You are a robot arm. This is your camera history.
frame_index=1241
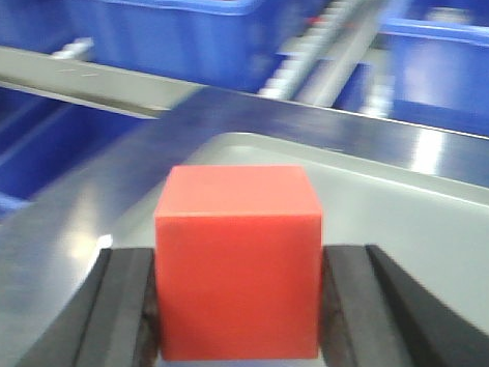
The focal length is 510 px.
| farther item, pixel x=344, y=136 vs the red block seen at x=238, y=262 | pixel x=344, y=136 |
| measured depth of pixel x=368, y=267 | 10.7 cm |
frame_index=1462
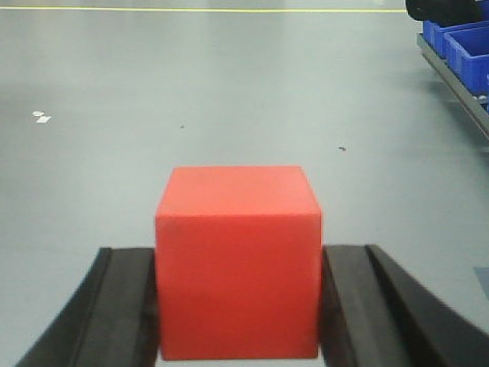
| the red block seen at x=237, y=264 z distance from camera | 10.9 cm |
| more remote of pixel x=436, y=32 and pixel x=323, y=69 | pixel x=323, y=69 |
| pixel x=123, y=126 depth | 230.7 cm |
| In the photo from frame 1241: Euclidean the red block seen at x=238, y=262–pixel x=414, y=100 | 61.5 cm |
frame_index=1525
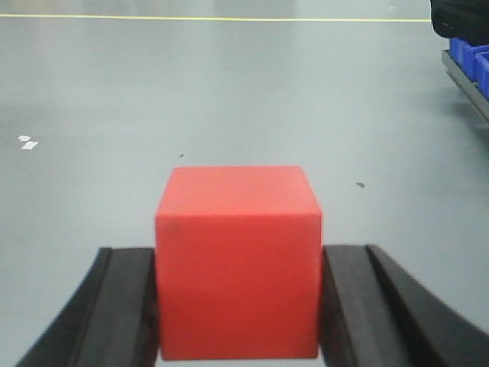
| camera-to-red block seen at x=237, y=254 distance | 10.6 cm |
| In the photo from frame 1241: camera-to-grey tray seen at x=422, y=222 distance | 48.3 cm |
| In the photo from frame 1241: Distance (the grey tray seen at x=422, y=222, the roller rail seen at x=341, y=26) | 56.9 cm |
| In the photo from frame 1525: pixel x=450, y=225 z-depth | 170.1 cm |
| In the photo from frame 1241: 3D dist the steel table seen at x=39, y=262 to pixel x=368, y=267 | 44.0 cm |
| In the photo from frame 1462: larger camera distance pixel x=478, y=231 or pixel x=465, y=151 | pixel x=465, y=151 |
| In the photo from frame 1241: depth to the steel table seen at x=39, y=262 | 48.6 cm |
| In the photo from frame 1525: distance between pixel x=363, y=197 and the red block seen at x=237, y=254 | 178.0 cm |
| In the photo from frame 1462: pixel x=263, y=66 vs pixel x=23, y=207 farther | pixel x=263, y=66 |
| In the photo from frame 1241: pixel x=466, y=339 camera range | 8.1 cm |
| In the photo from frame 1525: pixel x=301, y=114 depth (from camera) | 238.3 cm |
